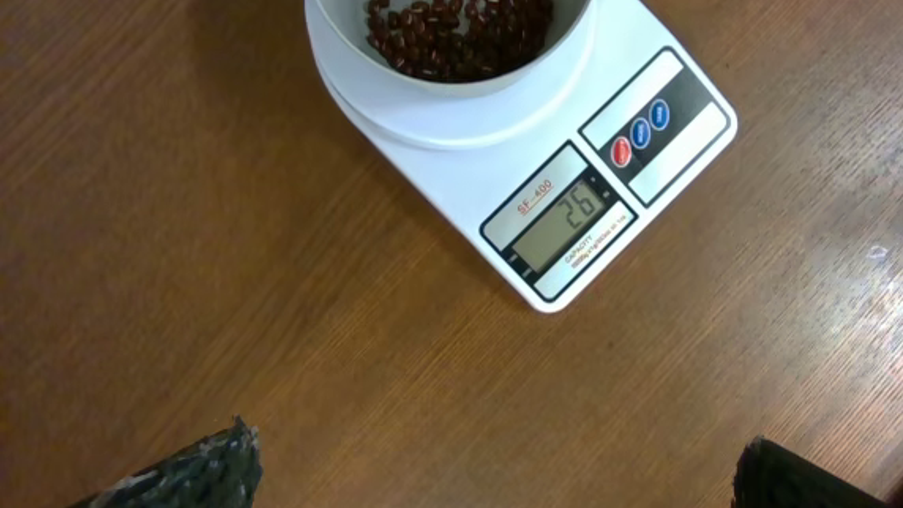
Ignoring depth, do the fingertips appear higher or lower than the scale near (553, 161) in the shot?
Lower

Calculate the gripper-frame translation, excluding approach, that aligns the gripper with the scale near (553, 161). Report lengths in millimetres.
Right: 25 millimeters, then up: 11 millimeters

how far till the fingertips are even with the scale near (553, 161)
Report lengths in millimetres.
198 millimeters

